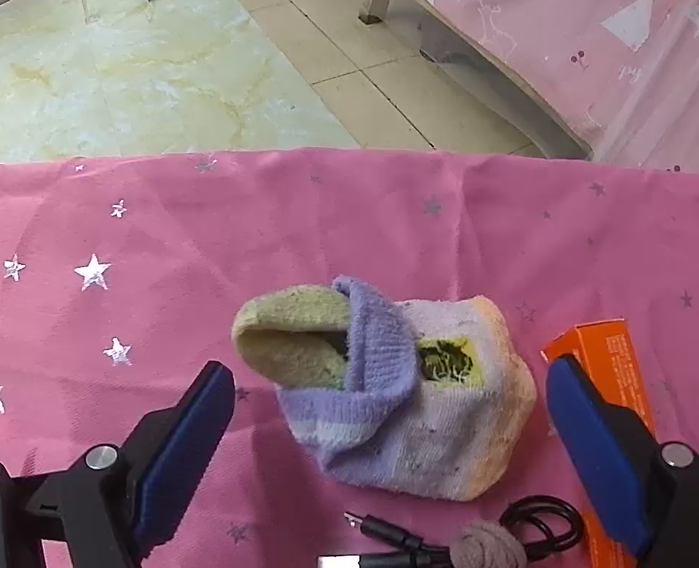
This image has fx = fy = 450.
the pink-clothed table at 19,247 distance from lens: 0.143 m
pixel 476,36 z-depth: 1.074 m
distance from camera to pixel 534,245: 0.174 m
